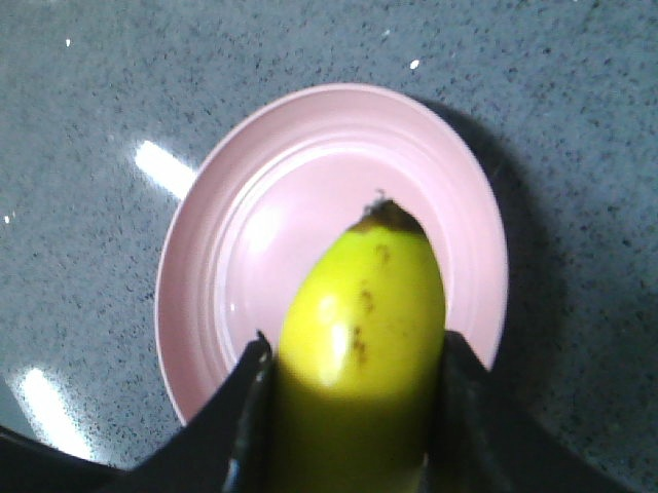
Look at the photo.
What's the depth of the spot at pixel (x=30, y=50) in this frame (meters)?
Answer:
0.517
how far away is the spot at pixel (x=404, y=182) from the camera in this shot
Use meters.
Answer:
0.238
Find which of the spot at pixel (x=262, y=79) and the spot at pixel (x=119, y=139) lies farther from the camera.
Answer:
spot at pixel (x=119, y=139)
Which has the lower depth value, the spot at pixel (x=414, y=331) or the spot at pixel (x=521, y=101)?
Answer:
spot at pixel (x=414, y=331)
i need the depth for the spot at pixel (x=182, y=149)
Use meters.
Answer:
0.348
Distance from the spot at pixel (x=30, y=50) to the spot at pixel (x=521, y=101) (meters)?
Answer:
0.506
